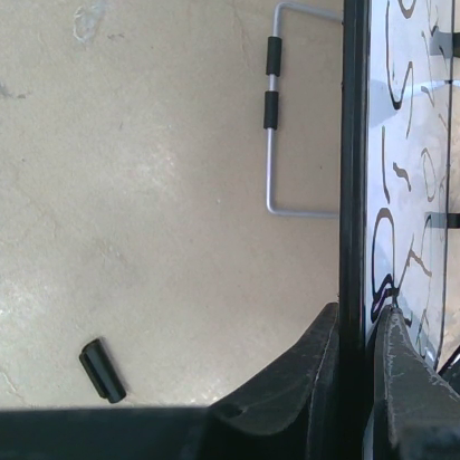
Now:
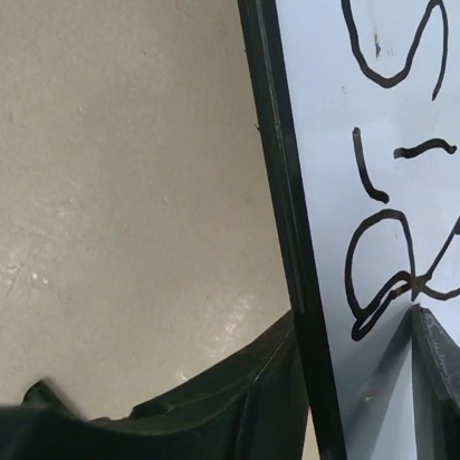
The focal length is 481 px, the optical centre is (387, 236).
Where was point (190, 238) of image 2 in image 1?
[232, 234]
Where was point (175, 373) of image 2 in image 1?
[203, 350]
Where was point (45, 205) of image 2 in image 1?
[130, 193]
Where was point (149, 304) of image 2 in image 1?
[192, 284]
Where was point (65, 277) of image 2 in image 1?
[133, 252]
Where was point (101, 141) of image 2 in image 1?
[179, 150]
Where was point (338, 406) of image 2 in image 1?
moved
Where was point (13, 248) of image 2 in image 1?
[100, 223]
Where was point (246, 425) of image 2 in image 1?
on the gripper
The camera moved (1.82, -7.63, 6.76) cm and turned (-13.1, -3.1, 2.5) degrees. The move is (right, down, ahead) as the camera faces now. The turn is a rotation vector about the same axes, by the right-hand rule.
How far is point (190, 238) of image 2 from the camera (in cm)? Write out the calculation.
In image 1: (232, 234)
Lens distortion: small
With the camera's turn undone = (232, 234) rotated by (13.1, 3.1, -2.5) degrees = (254, 129)
Parallax in y = 129 - 238 = -109 px
Pixels from centre = 129 - 236 = -107 px
Depth = (focal length * move down - pixels from centre * move ahead) / parallax = (481 * (-7.63) - (-107) * 6.76) / (-109) = (-3670.03 - (-723.32)) / (-109) = -2946.71 / (-109) = 27.0 cm
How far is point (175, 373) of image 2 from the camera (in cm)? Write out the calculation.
In image 1: (203, 350)
Lens distortion: small
With the camera's turn undone = (203, 350) rotated by (13.1, 3.1, -2.5) degrees = (240, 244)
Parallax in y = 244 - 373 = -129 px
Pixels from centre = 244 - 236 = 8 px
Depth = (focal length * move down - pixels from centre * move ahead) / parallax = (481 * (-7.63) - 8 * 6.76) / (-129) = (-3670.03 - 54.08) / (-129) = -3724.11 / (-129) = 28.9 cm
